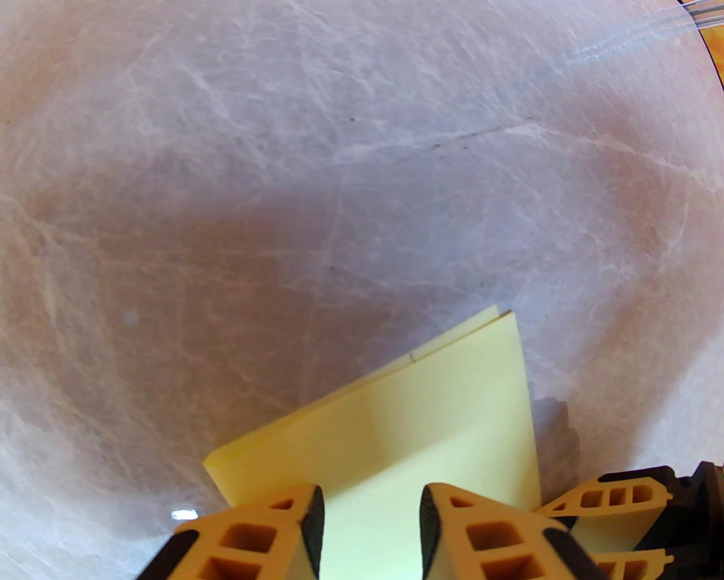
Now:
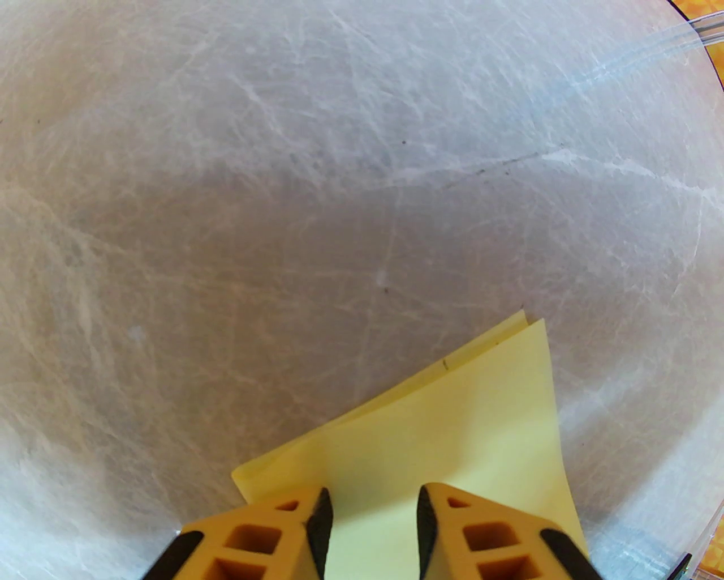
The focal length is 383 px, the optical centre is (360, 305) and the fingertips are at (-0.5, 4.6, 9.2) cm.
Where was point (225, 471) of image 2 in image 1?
[182, 449]
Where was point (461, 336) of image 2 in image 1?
[414, 314]
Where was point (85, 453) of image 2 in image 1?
[55, 432]
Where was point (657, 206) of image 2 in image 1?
[638, 183]
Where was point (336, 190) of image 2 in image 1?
[280, 170]
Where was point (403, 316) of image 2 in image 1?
[350, 294]
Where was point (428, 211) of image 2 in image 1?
[377, 188]
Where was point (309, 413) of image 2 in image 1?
[258, 391]
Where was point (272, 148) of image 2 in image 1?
[218, 133]
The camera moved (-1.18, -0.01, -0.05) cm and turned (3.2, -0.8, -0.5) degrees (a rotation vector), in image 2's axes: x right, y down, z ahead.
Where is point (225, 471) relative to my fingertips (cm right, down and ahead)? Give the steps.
Match in image 1: (182, 449)
Lens distortion: too large to triangulate
Estimated depth ≈ 8.4 cm
Right of the camera ≈ -3.4 cm
Down from the camera ≈ 4.1 cm
From the fingertips = (right, down, depth) - fingertips = (-3.4, 4.1, 8.4) - (-0.5, 4.6, 9.2) = (-2.9, -0.5, -0.8) cm
Between the fingers? maybe
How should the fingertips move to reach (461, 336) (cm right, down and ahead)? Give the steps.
Match in image 1: (414, 314)
Lens distortion: small
Without the rotation = (414, 314) rotated by (-3.2, 0.8, 0.5) degrees = (419, 336)
Parallax in x = 419 - 461 = -42 px
Pixels from centre = 419 - 360 = 59 px
Depth = (focal length * move right - pixels from centre * move ahead) / parallax = (383 * (-1.18) - 59 * (-0.05)) / (-42) = (-451.94 - (-2.95)) / (-42) = -448.99 / (-42) = 10.7 cm
Right of the camera = (x - centre x) * depth / focal length = (461 - 360) * 10.7 / 383 = 2.8 cm
Down from the camera = (y - centre y) * depth / focal length = (336 - 305) * 10.7 / 383 = 0.9 cm
From the fingertips = (right, down, depth) - fingertips = (2.8, 0.9, 10.7) - (-0.5, 4.6, 9.2) = (3.3, -3.7, 1.5) cm
Between the fingers? no
